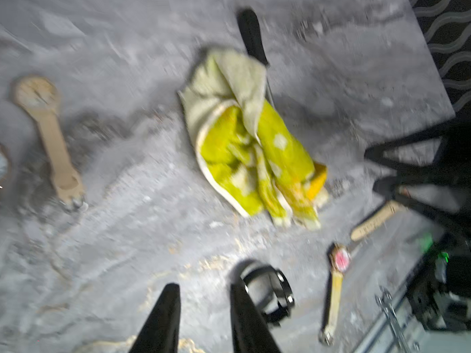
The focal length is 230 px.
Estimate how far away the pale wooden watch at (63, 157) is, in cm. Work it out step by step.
Actual span ≈ 12.2 cm
Endpoints: (26, 76), (84, 202)
Apparent span = √((84 - 26)² + (202 - 76)²) = 139 px
Depth = focal length · actual span / apparent span = 230 · 12.2 / 139 = 20.2 cm
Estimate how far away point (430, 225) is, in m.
0.408
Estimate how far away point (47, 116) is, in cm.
20.4
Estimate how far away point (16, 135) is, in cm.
20.1
